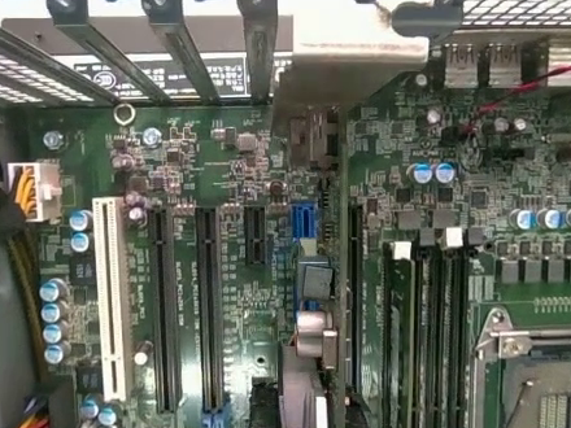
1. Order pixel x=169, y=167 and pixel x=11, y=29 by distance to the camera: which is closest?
pixel x=11, y=29
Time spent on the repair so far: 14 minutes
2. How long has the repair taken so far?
The repair has taken 14 minutes so far.
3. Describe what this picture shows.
It shows the inside of a computer seen from above, with a green circuit board carrying slots, capacitors and connectors.
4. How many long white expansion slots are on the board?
Just one
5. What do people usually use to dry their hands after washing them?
People usually dry their hands with a towel.
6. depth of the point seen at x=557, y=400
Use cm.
23.2
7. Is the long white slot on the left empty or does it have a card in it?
The long white slot is empty.
